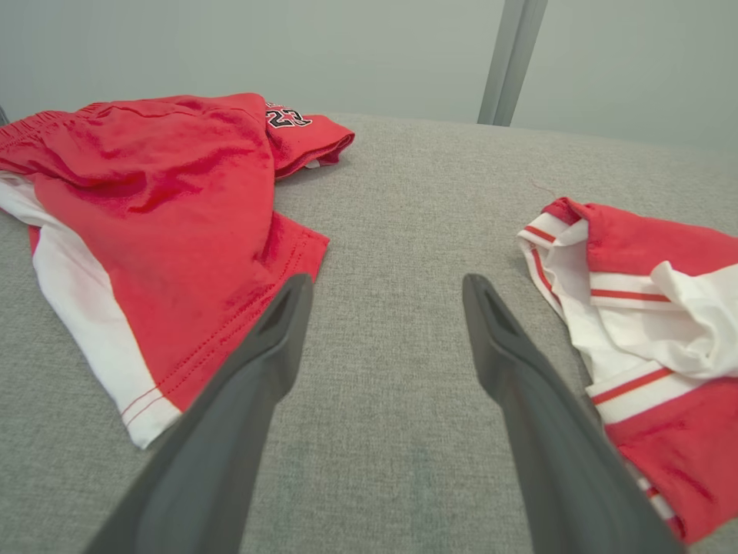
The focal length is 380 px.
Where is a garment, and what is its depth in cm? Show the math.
Position in the image: (134, 179)
Edge pixels: (47, 299), (336, 123)
Span in the image = sqrt((336 - 47)^2 + (299 - 123)^2) = 338 px
True span ≈ 21.9 cm
Distance from the camera = focal length * true span / span in the image = 380 * 21.9 / 338 = 24.6 cm
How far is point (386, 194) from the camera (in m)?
0.275
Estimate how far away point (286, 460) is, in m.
0.147
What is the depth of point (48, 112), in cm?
28.3
